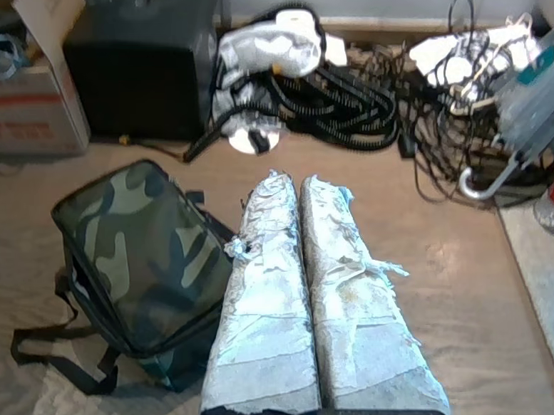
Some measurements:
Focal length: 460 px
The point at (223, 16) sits 117.0 cm from the camera.
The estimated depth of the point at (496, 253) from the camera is 90.7 cm.
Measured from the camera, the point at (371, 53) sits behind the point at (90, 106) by 29.5 cm.
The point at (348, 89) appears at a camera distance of 110.5 cm.
